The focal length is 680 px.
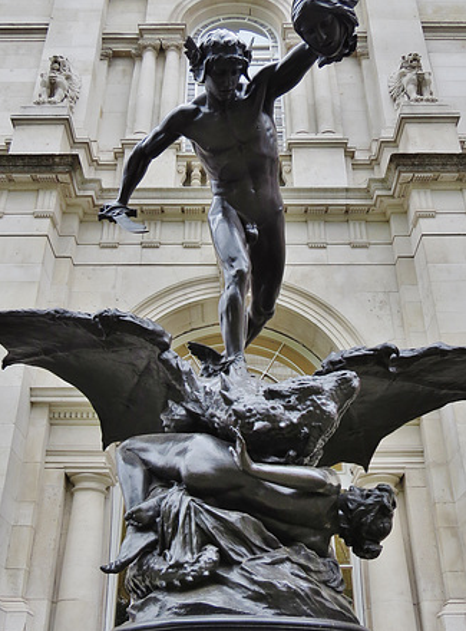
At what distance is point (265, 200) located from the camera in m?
4.65

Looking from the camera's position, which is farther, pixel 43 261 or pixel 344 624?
pixel 43 261

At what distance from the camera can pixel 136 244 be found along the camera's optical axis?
10587 mm

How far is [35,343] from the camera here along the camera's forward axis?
12.8 feet

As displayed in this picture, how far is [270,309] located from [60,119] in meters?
7.24

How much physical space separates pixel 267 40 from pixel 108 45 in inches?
128

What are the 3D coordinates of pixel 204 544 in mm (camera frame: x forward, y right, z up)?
(3194, -136, -1084)

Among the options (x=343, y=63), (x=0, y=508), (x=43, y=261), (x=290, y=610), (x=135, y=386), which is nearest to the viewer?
(x=290, y=610)

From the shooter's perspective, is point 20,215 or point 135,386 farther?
point 20,215

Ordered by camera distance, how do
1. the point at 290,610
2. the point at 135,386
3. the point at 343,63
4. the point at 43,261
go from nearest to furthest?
the point at 290,610 < the point at 135,386 < the point at 43,261 < the point at 343,63

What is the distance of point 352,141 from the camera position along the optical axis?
1224 cm

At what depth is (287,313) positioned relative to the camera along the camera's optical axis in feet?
33.4

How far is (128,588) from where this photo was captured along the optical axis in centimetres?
344

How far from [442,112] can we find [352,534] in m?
8.71

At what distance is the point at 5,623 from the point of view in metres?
7.34

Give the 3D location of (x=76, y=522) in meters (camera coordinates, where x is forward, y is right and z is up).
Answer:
(8.52, -1.98, -2.62)

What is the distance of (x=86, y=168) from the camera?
11.4 metres

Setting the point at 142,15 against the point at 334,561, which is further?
the point at 142,15

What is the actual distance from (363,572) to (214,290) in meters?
4.44

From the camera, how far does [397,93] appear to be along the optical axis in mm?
11641

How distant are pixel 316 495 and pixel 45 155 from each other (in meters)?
8.16

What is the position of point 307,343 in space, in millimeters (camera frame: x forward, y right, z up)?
(10603, 1153, -437)

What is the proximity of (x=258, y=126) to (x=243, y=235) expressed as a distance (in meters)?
0.70
